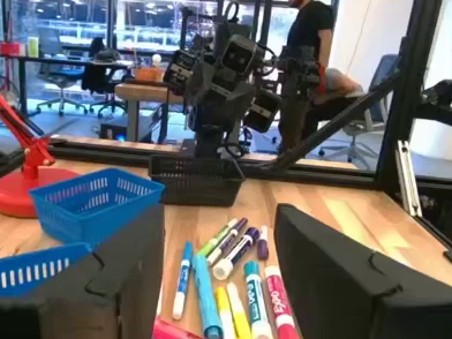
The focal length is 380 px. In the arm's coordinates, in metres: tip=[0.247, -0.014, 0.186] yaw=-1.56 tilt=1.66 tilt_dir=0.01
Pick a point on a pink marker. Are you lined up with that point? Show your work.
Pink marker: pixel (174, 338)
Where the gripper would land, going straight down: below the image
Offset right in the image ≈ -0.013 m
Offset up in the image ≈ 0.164 m
Image right, in the arm's axes = (cos(yaw), sin(yaw)) = (cos(-1.56), sin(-1.56)) = (0.011, -1.000)
Image up, in the arm's axes = (-sin(yaw), cos(yaw)) = (1.000, 0.011)
Move = offset right * image right + offset up * image up = -0.013 * (0.011, -1.000) + 0.164 * (1.000, 0.011) = (0.164, 0.015) m
Goal = tip + move = (0.247, -0.014) + (0.164, 0.015) = (0.411, 0.001) m
Distance to move = sqrt(0.164^2 + 0.015^2) = 0.165 m
Lined up (within 0.02 m)? 0.165 >= 0.02, so no
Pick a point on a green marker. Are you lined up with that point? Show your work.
Green marker: pixel (206, 248)
Where the gripper would land, going straight down: below the image
Offset right in the image ≈ 0.021 m
Offset up in the image ≈ 0.325 m
Image right, in the arm's axes = (cos(yaw), sin(yaw)) = (cos(-1.56), sin(-1.56)) = (0.011, -1.000)
Image up, in the arm's axes = (-sin(yaw), cos(yaw)) = (1.000, 0.011)
Move = offset right * image right + offset up * image up = 0.021 * (0.011, -1.000) + 0.325 * (1.000, 0.011) = (0.325, -0.017) m
Goal = tip + move = (0.247, -0.014) + (0.325, -0.017) = (0.572, -0.031) m
Distance to move = sqrt(0.325^2 + (-0.017)^2) = 0.325 m
Lined up (within 0.02 m)? 0.325 >= 0.02, so no
